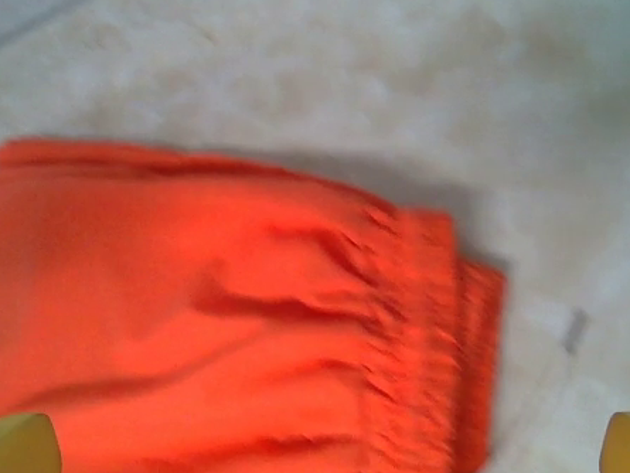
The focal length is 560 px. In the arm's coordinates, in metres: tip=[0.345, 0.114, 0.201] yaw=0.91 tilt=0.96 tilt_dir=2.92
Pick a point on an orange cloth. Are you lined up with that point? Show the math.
Orange cloth: at (252, 346)
Where the gripper would land if it went straight down: (551, 448)
Error right in the image ≈ -0.125 m
Error up in the image ≈ 0.050 m
Image right, in the arm's axes = (cos(yaw), sin(yaw)) = (cos(0.91), sin(0.91)) = (0.614, 0.790)
Image up, in the arm's axes = (-sin(yaw), cos(yaw)) = (-0.790, 0.614)
Move = error right × image right + error up × image up = -0.125 × (0.614, 0.790) + 0.050 × (-0.790, 0.614) = (-0.116, -0.068) m
New position = tip + move = (0.345, 0.114) + (-0.116, -0.068) = (0.229, 0.046) m
Length of the move = √((-0.116)² + (-0.068)²) = 0.134 m
Lined up (within 0.02 m)? 0.134 ≥ 0.02, so no
